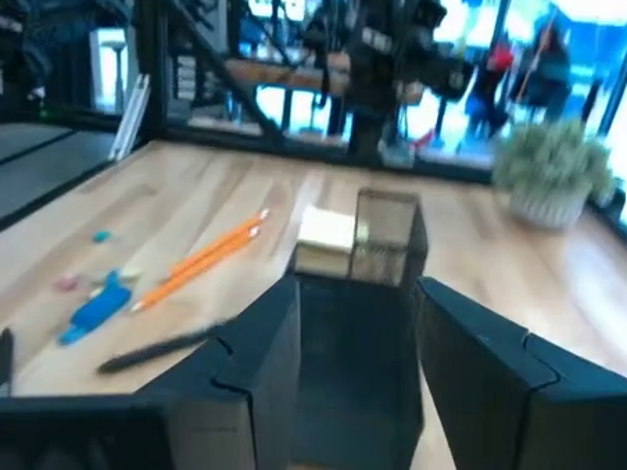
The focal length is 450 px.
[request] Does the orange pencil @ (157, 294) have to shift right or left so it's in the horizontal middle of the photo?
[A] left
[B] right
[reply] [B]
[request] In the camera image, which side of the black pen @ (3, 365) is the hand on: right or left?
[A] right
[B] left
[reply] [A]
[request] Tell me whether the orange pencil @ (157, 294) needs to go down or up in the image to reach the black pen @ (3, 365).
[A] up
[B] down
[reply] [B]
